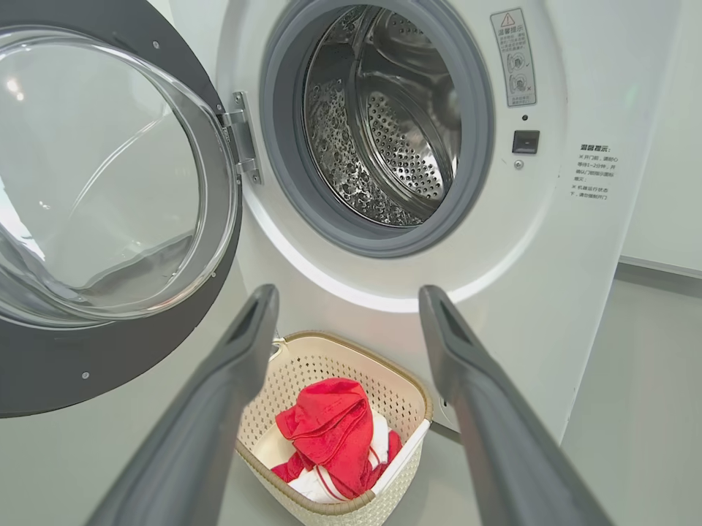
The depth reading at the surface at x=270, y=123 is 0.53 metres.
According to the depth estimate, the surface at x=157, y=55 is 0.46 metres from the camera.
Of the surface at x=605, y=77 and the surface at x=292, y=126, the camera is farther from the surface at x=292, y=126.
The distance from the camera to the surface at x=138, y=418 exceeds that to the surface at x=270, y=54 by 0.18 metres.
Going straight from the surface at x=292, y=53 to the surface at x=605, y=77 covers 0.37 metres.
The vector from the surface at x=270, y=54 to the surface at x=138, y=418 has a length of 0.71 metres.
